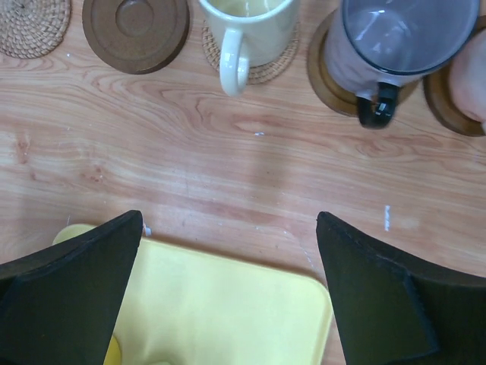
Operator: Would you need to slide right to line up with the tan woven coaster seen at (266, 67)?
Robot: yes
Operator: Would you need to slide right to line up with the bare dark brown coaster seen at (135, 30)?
Robot: no
Operator: Would you need to slide right to line up with the bare woven coaster seen at (30, 27)?
Robot: no
Operator: Could you work out how far sideways the hand must move to line up with the pale cream-green mug seen at (244, 23)?
Robot: 0.9 cm to the right
Operator: what is distance of the yellow tray seen at (243, 319) to the camera
Robot: 31.8 cm
Operator: In which direction and by how much should the end effector translate sideways to align with the yellow tray seen at (243, 319)?
Robot: 0.9 cm to the right
